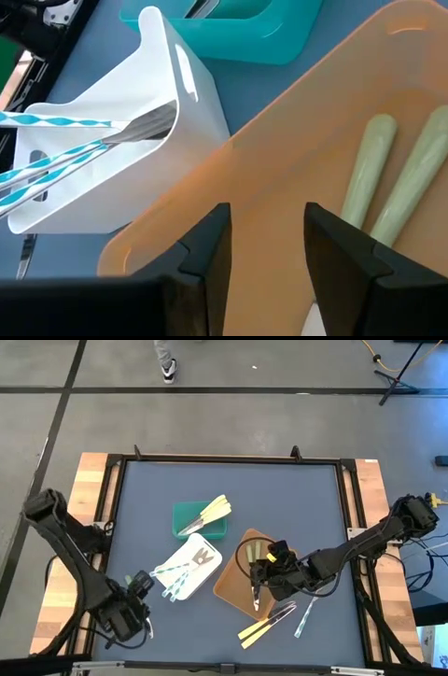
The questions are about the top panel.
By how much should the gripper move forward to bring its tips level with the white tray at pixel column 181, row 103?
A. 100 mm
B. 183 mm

A. 100 mm

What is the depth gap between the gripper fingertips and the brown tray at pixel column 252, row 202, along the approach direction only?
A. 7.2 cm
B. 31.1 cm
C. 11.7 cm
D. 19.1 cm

C. 11.7 cm

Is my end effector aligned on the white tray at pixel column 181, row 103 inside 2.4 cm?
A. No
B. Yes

A. No

